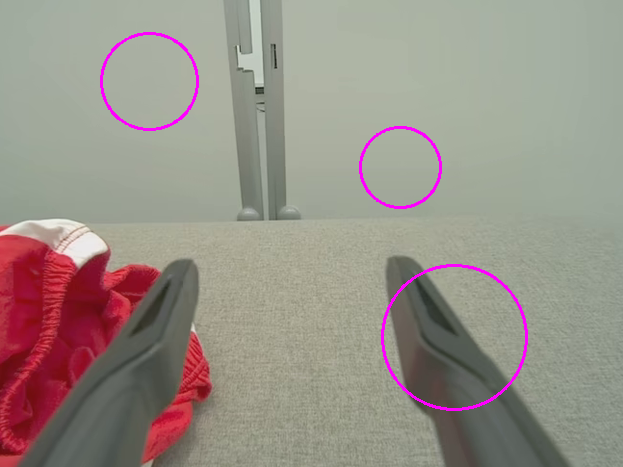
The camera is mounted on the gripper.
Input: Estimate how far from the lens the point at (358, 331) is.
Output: 0.315 metres.
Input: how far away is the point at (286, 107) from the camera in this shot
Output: 0.740 metres.
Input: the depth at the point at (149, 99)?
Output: 0.718 metres.
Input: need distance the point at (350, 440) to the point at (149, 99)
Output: 0.630 metres.
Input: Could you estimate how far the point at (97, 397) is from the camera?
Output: 0.070 metres.
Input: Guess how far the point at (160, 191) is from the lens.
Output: 0.784 metres.
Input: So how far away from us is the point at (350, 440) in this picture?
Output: 0.241 metres.
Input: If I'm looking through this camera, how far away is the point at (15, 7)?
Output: 0.645 metres.
